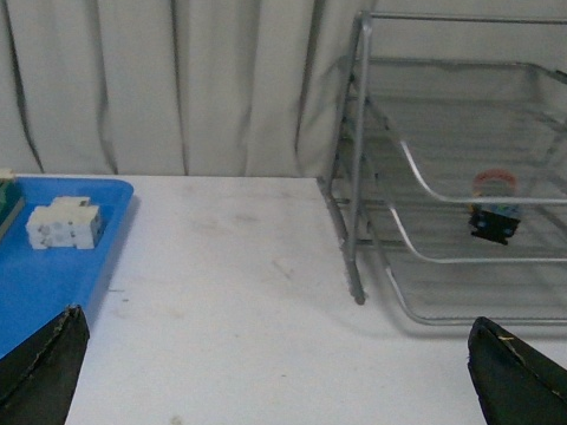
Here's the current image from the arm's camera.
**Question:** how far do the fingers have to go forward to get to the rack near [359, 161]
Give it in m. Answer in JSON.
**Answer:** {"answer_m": 0.390}

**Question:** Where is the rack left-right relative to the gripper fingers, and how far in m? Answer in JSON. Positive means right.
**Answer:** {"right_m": 0.135}

